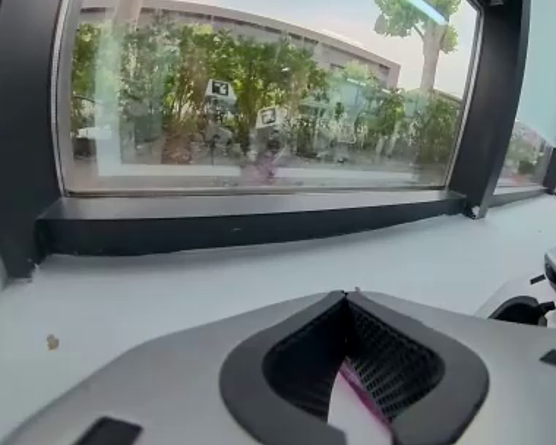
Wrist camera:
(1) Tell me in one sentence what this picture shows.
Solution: A gripper with black fingers is over a pale surface beside a dark-framed window, with green shrubs, a tree and a building outside.
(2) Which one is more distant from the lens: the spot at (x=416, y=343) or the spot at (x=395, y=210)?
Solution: spot at (x=395, y=210)
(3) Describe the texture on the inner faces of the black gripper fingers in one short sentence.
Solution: They are covered in a fine grid of small raised bumps.
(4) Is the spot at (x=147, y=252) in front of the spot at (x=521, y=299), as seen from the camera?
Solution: No.
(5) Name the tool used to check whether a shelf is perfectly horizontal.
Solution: A spirit level
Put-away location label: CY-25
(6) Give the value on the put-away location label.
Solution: CY-25
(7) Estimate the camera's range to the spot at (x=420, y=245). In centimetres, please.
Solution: 35.5
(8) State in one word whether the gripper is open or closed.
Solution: Closed
